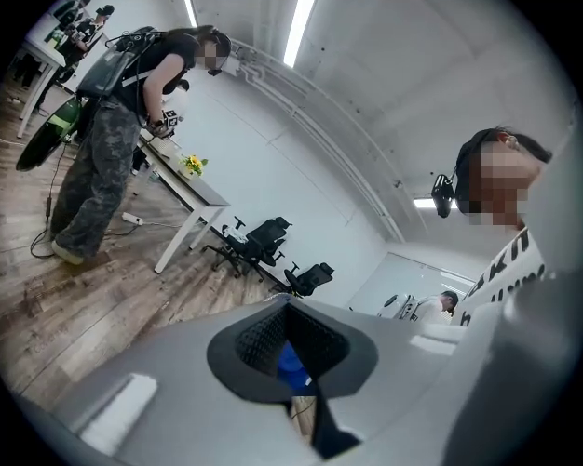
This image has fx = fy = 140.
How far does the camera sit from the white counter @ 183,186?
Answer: 0.754 m
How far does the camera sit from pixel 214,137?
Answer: 2.232 m
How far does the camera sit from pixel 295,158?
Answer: 2.673 m
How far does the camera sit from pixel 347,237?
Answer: 3.106 m
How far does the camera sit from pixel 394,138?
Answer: 2.068 m
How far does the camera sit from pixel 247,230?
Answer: 2.596 m
